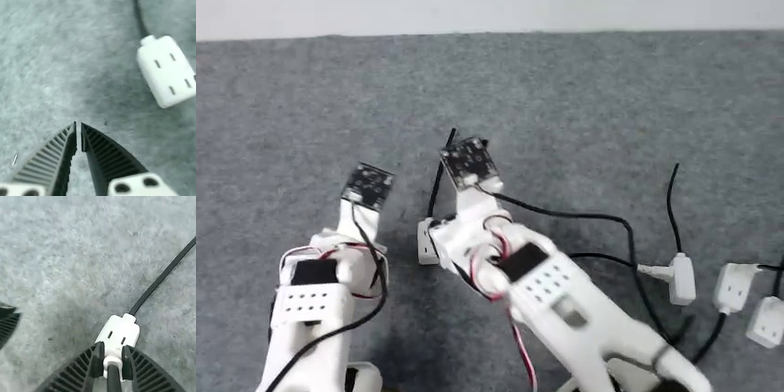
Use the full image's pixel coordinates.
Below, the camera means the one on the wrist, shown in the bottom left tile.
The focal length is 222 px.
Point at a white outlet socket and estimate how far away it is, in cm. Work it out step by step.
Position in the image: (119, 330)
Edges: (104, 325), (134, 346)
Span in pixels = √((134 - 104)² + (346 - 325)²) = 37 px
True span ≈ 3.0 cm
Distance = focal length · true span / span in pixels = 222 · 3.0 / 37 = 18.0 cm
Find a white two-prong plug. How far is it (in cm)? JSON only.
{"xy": [113, 366], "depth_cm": 11.8}
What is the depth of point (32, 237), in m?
0.248
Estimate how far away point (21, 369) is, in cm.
20.3
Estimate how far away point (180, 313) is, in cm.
20.0
